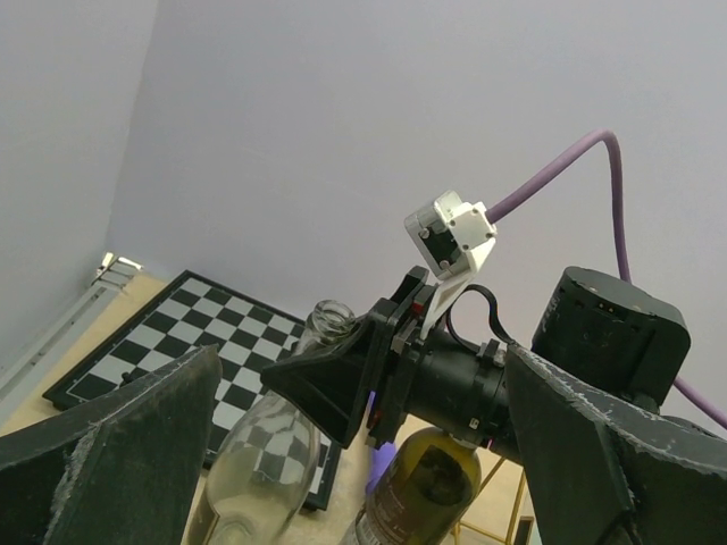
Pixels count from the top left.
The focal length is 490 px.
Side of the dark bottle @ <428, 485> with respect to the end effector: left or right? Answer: right
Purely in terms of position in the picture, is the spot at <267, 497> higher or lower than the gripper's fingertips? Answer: lower
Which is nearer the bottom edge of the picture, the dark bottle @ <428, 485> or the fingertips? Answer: the dark bottle @ <428, 485>
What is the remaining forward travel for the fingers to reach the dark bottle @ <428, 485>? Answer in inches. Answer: 2.1
